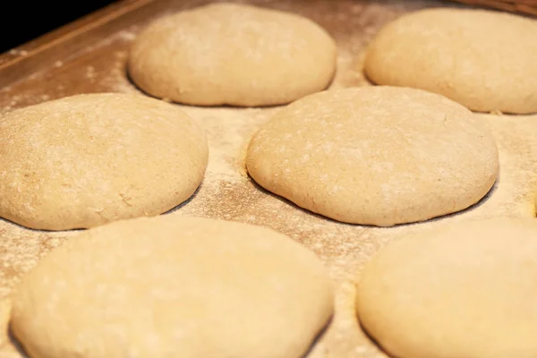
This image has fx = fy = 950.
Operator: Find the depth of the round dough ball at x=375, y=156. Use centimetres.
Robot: roughly 54.3 cm
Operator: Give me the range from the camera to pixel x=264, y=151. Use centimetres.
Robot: roughly 57.2 cm
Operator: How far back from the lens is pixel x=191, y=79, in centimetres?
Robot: roughly 64.1 cm
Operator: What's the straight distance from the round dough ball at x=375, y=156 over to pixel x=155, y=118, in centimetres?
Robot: roughly 13.6 cm
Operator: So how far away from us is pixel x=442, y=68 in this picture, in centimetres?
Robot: roughly 64.4 cm
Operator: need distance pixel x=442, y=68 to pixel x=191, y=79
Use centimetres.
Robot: roughly 17.0 cm
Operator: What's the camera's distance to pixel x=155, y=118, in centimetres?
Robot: roughly 57.5 cm
